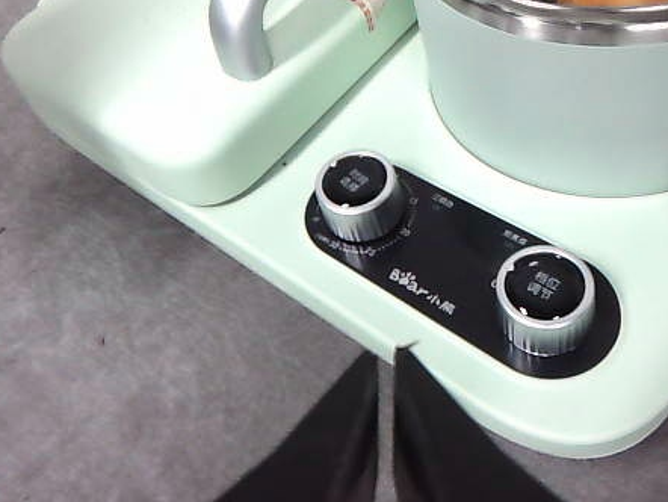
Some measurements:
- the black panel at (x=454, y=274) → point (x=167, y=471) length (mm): 152
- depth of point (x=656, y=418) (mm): 219
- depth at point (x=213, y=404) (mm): 318
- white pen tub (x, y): Not visible
